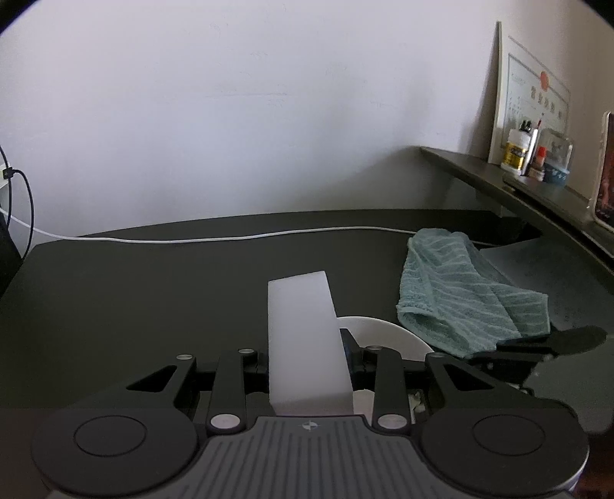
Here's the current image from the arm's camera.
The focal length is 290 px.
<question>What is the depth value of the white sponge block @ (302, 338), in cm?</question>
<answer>11.2 cm</answer>
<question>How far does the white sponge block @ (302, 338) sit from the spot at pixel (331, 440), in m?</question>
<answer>0.059 m</answer>
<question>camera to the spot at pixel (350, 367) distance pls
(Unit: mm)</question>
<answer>105 mm</answer>
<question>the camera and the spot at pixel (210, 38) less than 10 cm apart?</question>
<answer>no</answer>
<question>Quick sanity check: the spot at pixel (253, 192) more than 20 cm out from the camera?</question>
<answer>yes</answer>
